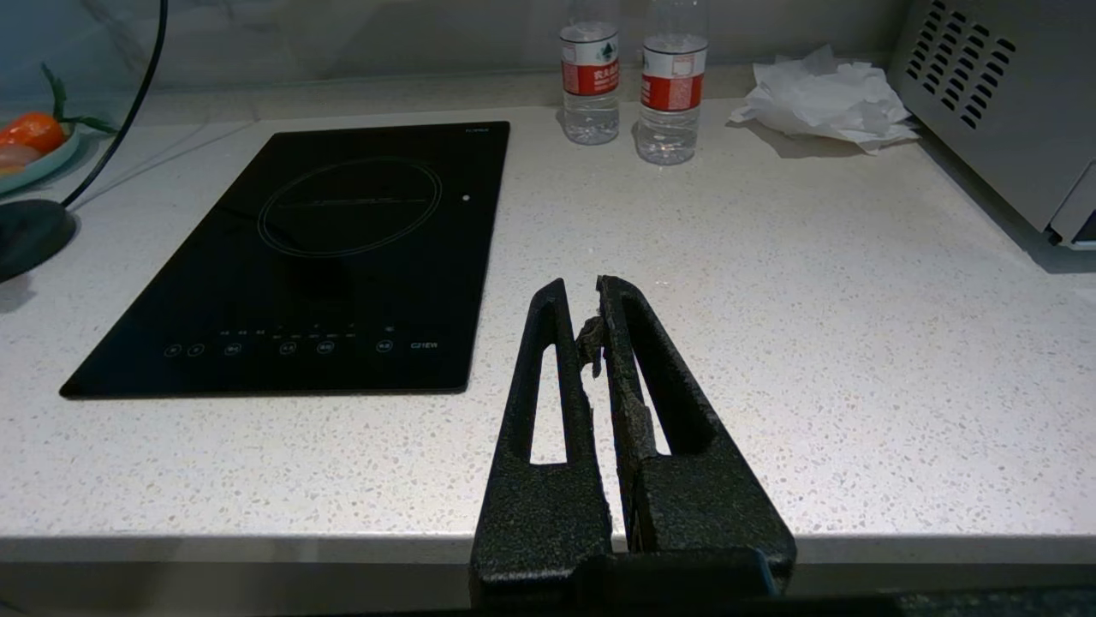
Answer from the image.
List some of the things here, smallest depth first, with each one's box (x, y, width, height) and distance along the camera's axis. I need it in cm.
- gray microwave oven: [888, 0, 208, 249], 48.2 cm
- black induction cooktop: [61, 123, 448, 275], 51.3 cm
- clear plastic water bottle: [636, 0, 72, 165], 53.6 cm
- clear plastic water bottle: [560, 0, 59, 145], 59.3 cm
- crumpled white paper: [730, 45, 187, 108], 64.2 cm
- light blue plate: [0, 132, 80, 62], 66.2 cm
- red tomato: [0, 112, 66, 42], 68.9 cm

